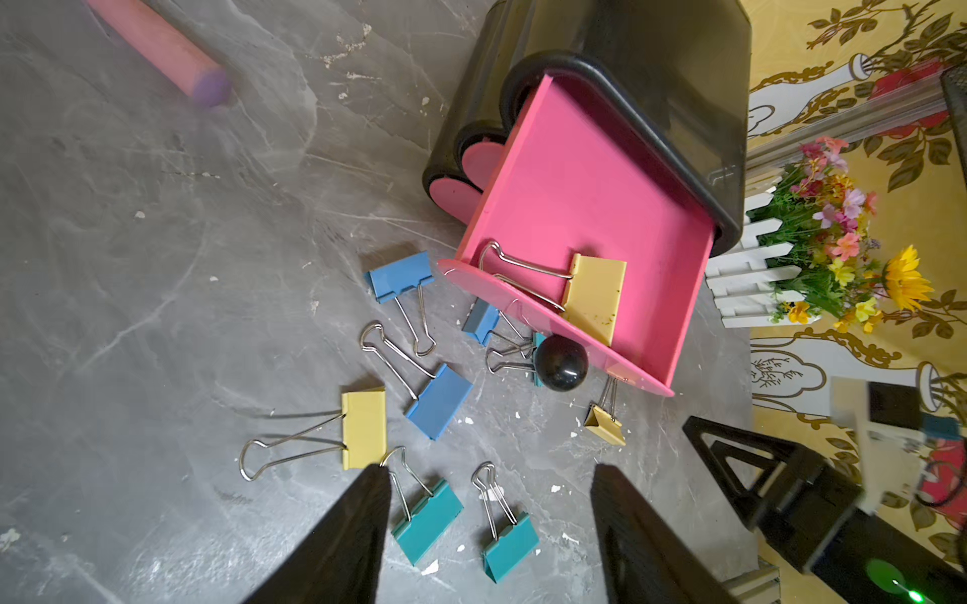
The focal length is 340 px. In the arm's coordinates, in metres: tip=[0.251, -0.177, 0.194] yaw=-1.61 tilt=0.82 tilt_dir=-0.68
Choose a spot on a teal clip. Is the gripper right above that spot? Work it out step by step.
Teal clip: pixel (519, 539)
Going straight down, the gripper lands at: (351, 404)
Error right in the image ≈ 0.145 m
Error up in the image ≈ -0.118 m
Image right, in the arm's axes = (cos(yaw), sin(yaw)) = (cos(-1.61), sin(-1.61)) = (-0.039, -0.999)
Image up, in the arm's axes = (-sin(yaw), cos(yaw)) = (0.999, -0.039)
Move = error right * image right + error up * image up = 0.145 * (-0.039, -0.999) + (-0.118) * (0.999, -0.039) = (-0.124, -0.140) m
Target = tip + move = (0.251, -0.177) + (-0.124, -0.140) = (0.127, -0.317) m
Distance to move = sqrt((-0.124)^2 + (-0.140)^2) = 0.187 m
Lined up (within 0.02 m)? 0.187 >= 0.02, so no
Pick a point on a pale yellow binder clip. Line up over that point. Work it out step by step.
Pale yellow binder clip: pixel (602, 422)
Going straight down, the gripper lands at: (351, 404)
Error right in the image ≈ 0.265 m
Error up in the image ≈ -0.039 m
Image right, in the arm's axes = (cos(yaw), sin(yaw)) = (cos(-1.61), sin(-1.61)) = (-0.039, -0.999)
Image up, in the arm's axes = (-sin(yaw), cos(yaw)) = (0.999, -0.039)
Move = error right * image right + error up * image up = 0.265 * (-0.039, -0.999) + (-0.039) * (0.999, -0.039) = (-0.049, -0.263) m
Target = tip + move = (0.251, -0.177) + (-0.049, -0.263) = (0.202, -0.440) m
Distance to move = sqrt((-0.049)^2 + (-0.263)^2) = 0.268 m
Lined up before the move (within 0.02 m)? 0.268 >= 0.02, so no
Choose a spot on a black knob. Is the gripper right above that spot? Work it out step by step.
Black knob: pixel (559, 355)
Going straight down, the gripper lands at: (351, 404)
Error right in the image ≈ 0.083 m
Error up in the image ≈ 0.032 m
Image right, in the arm's axes = (cos(yaw), sin(yaw)) = (cos(-1.61), sin(-1.61)) = (-0.039, -0.999)
Image up, in the arm's axes = (-sin(yaw), cos(yaw)) = (0.999, -0.039)
Move = error right * image right + error up * image up = 0.083 * (-0.039, -0.999) + 0.032 * (0.999, -0.039) = (0.029, -0.084) m
Target = tip + move = (0.251, -0.177) + (0.029, -0.084) = (0.280, -0.261) m
Distance to move = sqrt(0.029^2 + (-0.084)^2) = 0.089 m
Lined up (within 0.02 m)? 0.089 >= 0.02, so no
